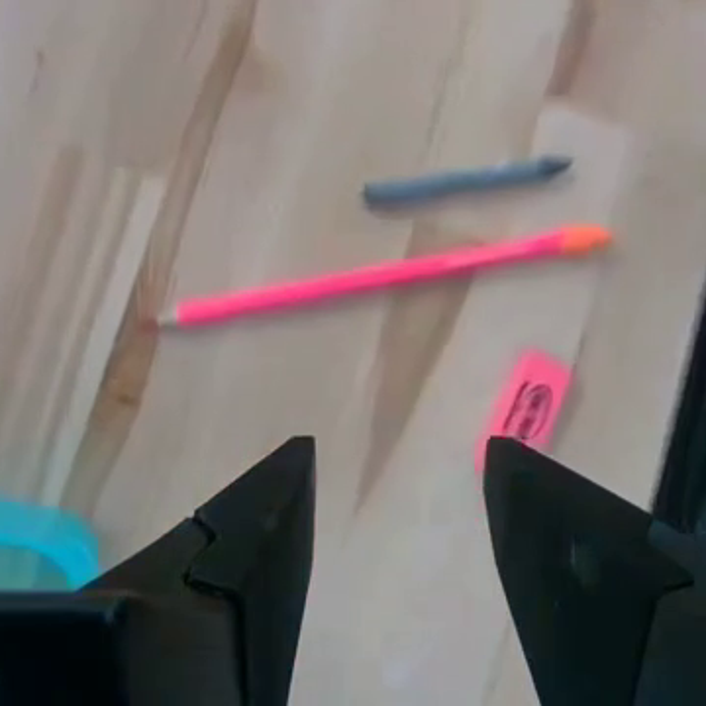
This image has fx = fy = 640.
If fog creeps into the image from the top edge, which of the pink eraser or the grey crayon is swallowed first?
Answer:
the grey crayon
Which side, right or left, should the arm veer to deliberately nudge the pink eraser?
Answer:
right
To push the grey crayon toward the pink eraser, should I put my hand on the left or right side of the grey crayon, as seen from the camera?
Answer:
left
